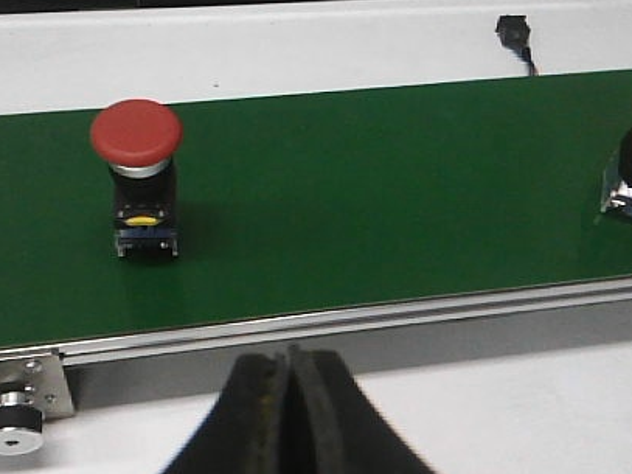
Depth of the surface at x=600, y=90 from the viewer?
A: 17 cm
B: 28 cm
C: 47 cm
C

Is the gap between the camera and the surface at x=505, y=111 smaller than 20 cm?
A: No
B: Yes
A

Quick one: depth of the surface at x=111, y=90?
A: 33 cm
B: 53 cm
B

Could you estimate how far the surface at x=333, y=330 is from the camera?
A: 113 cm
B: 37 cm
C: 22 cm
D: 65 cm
B

